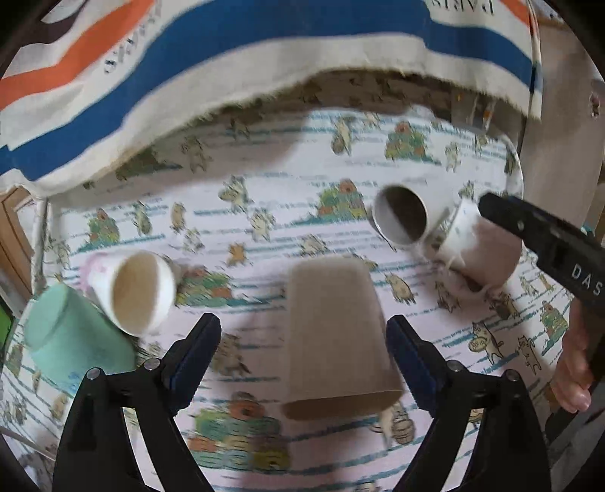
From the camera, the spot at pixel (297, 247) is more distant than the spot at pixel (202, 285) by 1.9 inches.
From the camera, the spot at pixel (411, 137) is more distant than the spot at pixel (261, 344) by 4.0 inches.
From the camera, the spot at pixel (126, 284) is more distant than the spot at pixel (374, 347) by 3.4 inches.
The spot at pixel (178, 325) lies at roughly 7.7 inches from the camera.
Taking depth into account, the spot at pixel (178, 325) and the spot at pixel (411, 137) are 15.0 inches apart.
